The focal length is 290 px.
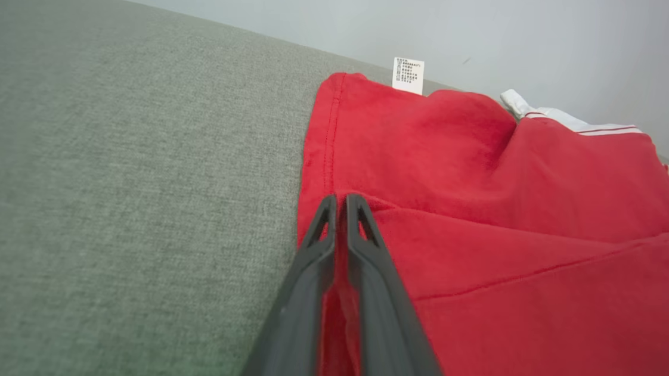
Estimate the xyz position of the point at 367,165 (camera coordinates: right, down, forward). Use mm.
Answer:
(19, -12, 163)

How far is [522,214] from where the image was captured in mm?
153

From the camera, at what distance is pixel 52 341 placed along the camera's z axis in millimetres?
79

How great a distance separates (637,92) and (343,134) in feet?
2.395

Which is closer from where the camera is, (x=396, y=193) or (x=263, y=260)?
(x=263, y=260)

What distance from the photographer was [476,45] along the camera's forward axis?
481 millimetres

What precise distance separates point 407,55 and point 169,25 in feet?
1.221

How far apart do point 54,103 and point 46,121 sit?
0.051ft

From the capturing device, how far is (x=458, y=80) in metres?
0.521

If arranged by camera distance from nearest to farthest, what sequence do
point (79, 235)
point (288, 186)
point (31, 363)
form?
point (31, 363) < point (79, 235) < point (288, 186)

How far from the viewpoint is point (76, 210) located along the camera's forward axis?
105 millimetres

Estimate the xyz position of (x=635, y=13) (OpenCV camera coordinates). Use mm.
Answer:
(509, -297, 449)

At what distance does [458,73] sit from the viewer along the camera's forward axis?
51.2 centimetres

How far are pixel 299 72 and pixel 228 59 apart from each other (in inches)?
2.13

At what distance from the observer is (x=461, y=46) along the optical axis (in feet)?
1.579

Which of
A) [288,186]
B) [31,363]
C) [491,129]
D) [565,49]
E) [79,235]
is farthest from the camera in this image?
[565,49]

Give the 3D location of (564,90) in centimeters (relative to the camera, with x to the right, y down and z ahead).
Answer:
(44.7, -19.0, 54.2)

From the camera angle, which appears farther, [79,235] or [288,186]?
[288,186]

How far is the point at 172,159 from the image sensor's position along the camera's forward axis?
5.26 inches

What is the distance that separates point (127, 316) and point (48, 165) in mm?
77

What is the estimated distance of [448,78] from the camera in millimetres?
518

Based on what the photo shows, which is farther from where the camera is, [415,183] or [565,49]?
[565,49]

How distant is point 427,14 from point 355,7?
0.115 metres
